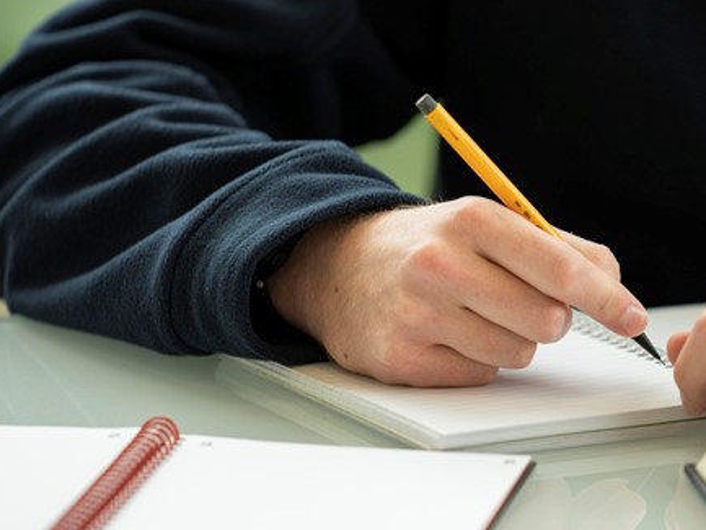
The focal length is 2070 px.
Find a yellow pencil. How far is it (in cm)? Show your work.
Position in the image: (496, 180)
Opposite edges: (421, 98), (662, 359)
Apparent span = sqrt((662 - 421)^2 + (359 - 98)^2) = 355 px
Physical span: about 15.0 cm
Distance from the camera = focal length * physical span / apparent span = 2070 * 15.0 / 355 = 87.5 cm
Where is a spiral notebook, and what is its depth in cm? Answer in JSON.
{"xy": [511, 403], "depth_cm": 82.9}
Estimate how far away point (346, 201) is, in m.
0.894
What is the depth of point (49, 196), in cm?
102.3
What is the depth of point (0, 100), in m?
1.107
